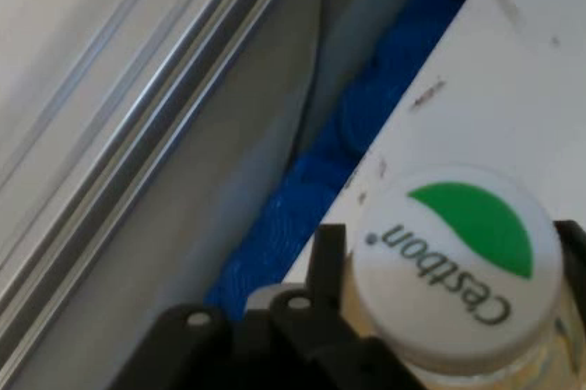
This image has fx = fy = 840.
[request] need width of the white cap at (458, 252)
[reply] 1.4 inches
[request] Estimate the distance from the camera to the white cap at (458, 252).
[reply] 6.0 inches
